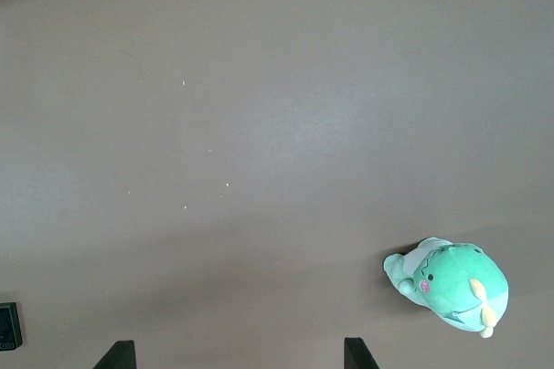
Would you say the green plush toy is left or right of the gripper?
right

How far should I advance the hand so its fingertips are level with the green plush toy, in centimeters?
roughly 25.8 cm

